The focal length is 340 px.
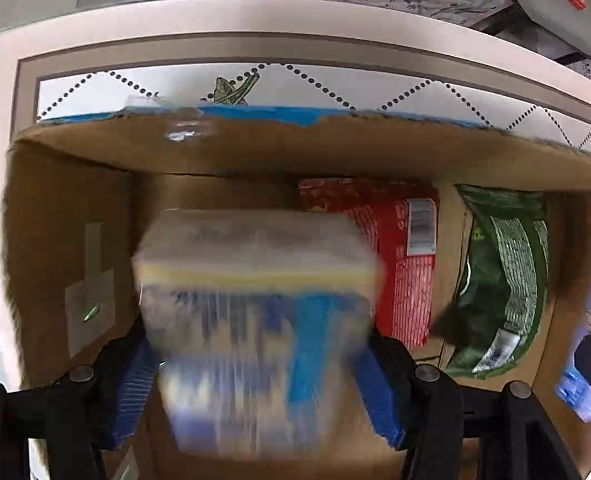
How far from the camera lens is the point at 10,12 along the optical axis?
635 mm

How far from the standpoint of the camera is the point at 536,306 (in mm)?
154

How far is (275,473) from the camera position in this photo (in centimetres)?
20.3

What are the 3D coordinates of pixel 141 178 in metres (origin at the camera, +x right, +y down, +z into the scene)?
(-0.078, -0.031, 0.158)

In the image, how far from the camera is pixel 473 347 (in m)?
0.16

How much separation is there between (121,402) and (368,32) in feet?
0.69

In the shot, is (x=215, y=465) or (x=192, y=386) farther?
(x=215, y=465)

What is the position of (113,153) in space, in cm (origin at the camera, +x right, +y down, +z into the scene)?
(-6.1, -2.9, 9.9)

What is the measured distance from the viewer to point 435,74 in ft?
0.59

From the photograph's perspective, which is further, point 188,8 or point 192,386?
point 188,8

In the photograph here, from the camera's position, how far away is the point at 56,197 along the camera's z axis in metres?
0.09

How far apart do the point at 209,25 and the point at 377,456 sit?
309 mm

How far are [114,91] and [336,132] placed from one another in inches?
5.71

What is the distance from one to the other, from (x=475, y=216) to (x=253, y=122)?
0.15 meters

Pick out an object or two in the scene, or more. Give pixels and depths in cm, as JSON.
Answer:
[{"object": "blurred yellow tissue pack", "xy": [255, 316], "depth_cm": 8.5}]

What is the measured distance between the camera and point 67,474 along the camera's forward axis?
0.131 ft

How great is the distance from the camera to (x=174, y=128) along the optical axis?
0.07m
